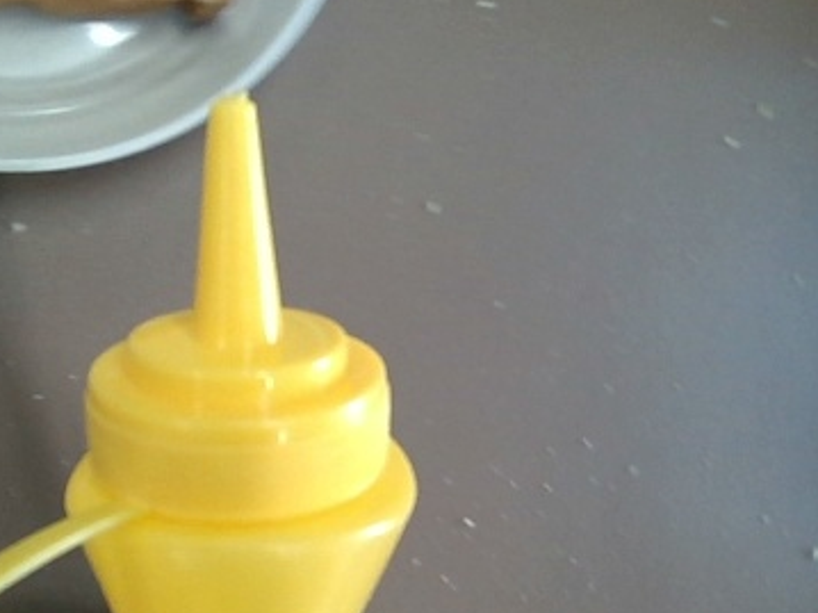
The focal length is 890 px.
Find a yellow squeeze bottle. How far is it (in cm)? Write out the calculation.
Pixel: (238, 409)
Endpoints: (100, 578), (413, 481)
Size in pixels = √((413 − 100)² + (578 − 481)²) = 328 px
Real size ≈ 4.0 cm
Distance = focal length × real size ÷ size in pixels = 890 × 4.0 ÷ 328 = 10.9 cm
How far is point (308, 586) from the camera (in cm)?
10.3
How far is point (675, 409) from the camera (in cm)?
33.9
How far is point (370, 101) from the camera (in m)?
0.28
